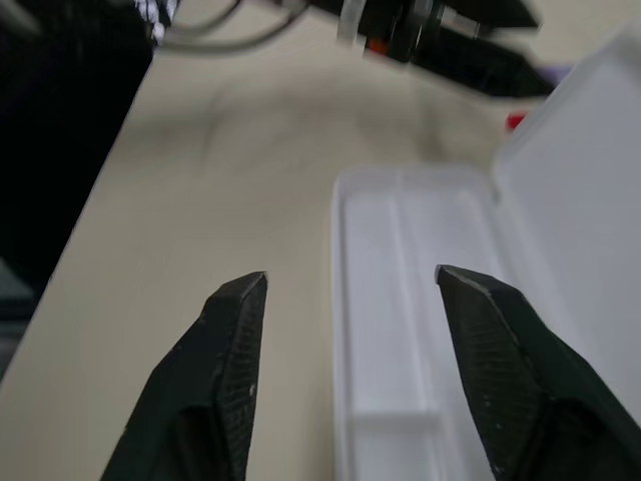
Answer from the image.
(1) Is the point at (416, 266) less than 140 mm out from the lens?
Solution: no
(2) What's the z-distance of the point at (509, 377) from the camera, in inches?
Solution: about 2.6 in
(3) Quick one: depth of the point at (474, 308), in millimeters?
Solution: about 80 mm
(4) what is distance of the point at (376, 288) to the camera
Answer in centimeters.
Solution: about 20.5 cm
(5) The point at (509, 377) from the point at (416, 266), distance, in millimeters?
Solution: about 149 mm
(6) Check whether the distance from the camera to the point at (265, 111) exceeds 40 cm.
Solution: no
